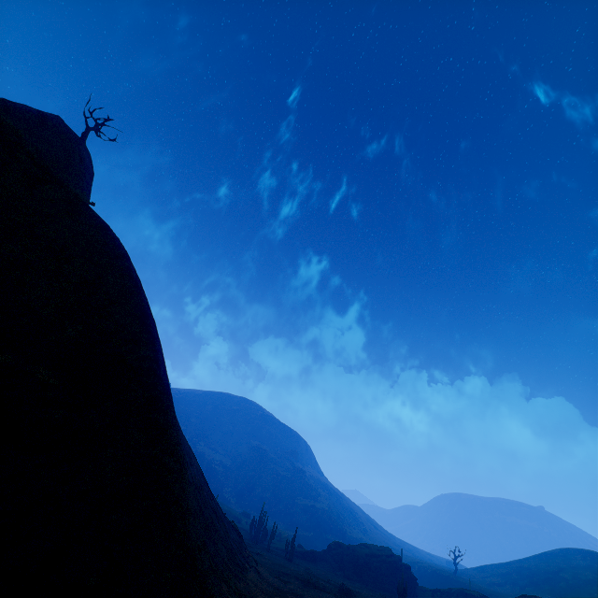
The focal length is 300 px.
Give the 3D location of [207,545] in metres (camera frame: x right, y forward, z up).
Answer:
(-4.32, 14.18, -11.68)

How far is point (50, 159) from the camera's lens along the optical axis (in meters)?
16.7

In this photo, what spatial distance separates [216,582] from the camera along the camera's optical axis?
1109 cm

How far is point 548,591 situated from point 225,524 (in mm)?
84474

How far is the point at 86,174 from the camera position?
20.5 m

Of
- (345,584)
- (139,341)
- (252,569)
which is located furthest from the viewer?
(345,584)

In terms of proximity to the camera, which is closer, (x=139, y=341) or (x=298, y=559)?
(x=139, y=341)

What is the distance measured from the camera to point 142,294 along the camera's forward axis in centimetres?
1223

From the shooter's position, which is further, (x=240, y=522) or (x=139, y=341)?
(x=240, y=522)

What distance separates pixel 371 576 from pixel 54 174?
5994cm

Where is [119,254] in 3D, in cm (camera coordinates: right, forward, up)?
(-726, 1207, 179)

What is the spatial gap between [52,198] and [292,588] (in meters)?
31.5

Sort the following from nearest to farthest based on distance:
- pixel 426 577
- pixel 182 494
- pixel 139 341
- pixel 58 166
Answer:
pixel 182 494, pixel 139 341, pixel 58 166, pixel 426 577

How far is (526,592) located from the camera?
65062 millimetres

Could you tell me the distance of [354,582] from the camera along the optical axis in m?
41.7

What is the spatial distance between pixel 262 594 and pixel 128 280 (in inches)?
764

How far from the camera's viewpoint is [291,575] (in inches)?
1204

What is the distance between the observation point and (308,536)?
7350cm

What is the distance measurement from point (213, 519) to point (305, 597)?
10.8 meters

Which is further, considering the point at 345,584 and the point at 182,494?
the point at 345,584

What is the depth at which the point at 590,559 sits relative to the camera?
76125mm

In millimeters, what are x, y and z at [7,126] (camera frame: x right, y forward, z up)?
(-10422, 10672, 6153)

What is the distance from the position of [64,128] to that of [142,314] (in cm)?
1645
